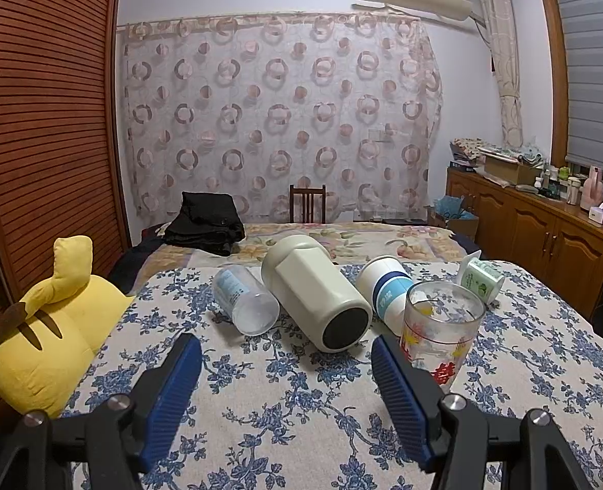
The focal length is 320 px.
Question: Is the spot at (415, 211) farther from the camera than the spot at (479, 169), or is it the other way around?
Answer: My answer is the spot at (415, 211).

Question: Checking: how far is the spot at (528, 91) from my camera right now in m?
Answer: The depth is 1.54 metres.

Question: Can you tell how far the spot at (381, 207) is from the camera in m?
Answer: 2.22 metres or so.

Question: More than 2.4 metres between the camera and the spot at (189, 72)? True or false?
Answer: false

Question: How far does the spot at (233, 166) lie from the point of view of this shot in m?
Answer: I'd say 2.04 metres.

